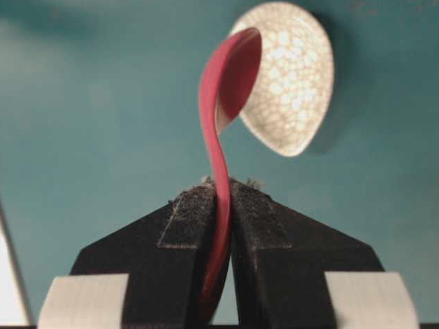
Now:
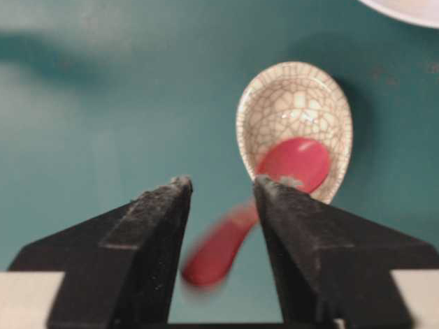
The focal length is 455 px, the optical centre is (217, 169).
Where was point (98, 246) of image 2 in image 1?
on the gripper
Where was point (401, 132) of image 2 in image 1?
[381, 60]
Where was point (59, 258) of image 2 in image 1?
on the gripper
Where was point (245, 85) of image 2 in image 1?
[230, 25]
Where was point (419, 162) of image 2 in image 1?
[398, 87]
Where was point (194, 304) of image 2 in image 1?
hidden
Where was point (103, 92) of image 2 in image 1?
[98, 43]
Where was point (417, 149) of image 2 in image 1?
[396, 76]
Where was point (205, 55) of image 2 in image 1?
out of view
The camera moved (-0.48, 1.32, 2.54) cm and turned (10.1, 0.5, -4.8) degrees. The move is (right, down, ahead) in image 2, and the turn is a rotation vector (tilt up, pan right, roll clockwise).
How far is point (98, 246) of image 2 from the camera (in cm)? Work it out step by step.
In image 1: it moves with the camera, so can't triangulate
Depth by eye ≈ 9.0 cm
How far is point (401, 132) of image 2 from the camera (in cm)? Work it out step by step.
In image 1: (381, 60)
Lens distortion: small
With the camera's turn undone = (381, 60) rotated by (-10.1, -0.5, 4.8) degrees = (378, 156)
Disparity in y = 156 − 132 = 24 px
Pixels from centre = 156 − 169 = -13 px
Depth = (focal length × move down − pixels from centre × move ahead) / disparity = (455 × 1.32 − (-13) × 2.54) / 24 = (600.6 − (-33.02)) / 24 = 633.62 / 24 = 26.4 cm
